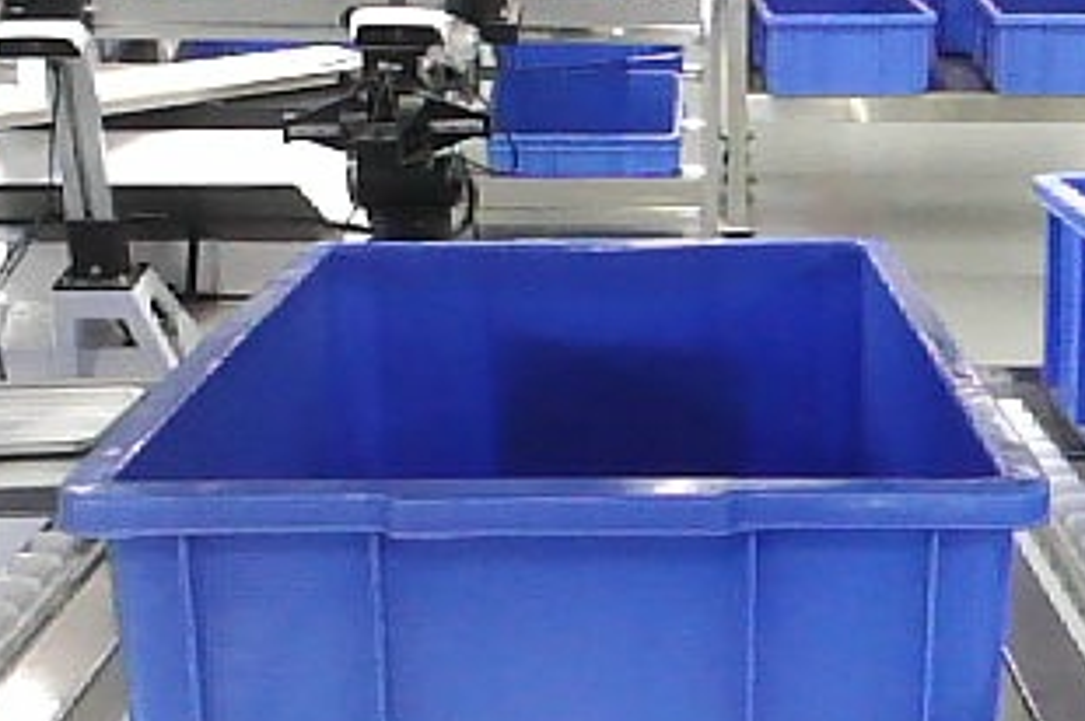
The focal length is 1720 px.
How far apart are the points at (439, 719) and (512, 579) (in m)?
0.062
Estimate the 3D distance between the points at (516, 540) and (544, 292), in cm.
44.1
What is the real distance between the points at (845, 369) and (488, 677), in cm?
47.4
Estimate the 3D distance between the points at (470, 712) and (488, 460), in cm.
44.8
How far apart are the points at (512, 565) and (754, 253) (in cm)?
46.8
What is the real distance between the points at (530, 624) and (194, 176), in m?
1.329
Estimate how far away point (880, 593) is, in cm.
63.6
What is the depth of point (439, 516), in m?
0.601
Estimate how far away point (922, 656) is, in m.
0.642
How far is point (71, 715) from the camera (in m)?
0.782
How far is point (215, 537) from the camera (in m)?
0.610
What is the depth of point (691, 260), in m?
1.053
